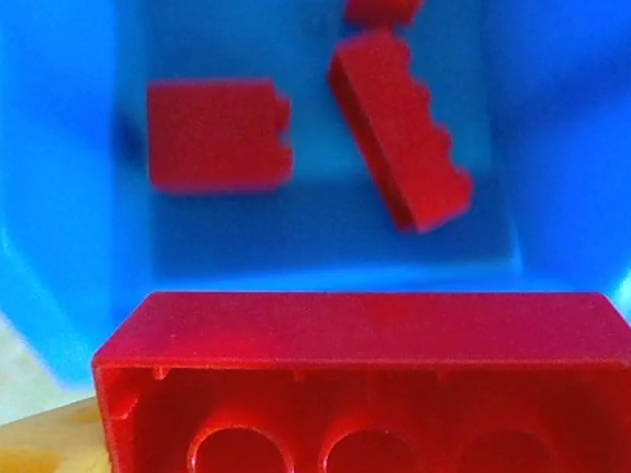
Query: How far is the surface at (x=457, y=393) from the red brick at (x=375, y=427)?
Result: roughly 0.010 meters
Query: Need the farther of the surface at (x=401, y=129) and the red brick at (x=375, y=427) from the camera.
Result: the surface at (x=401, y=129)
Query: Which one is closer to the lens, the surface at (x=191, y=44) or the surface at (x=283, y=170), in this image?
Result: the surface at (x=283, y=170)
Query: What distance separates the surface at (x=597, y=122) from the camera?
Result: roughly 0.151 meters
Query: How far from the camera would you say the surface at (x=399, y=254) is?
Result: roughly 0.220 meters
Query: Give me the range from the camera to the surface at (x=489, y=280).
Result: roughly 0.218 meters
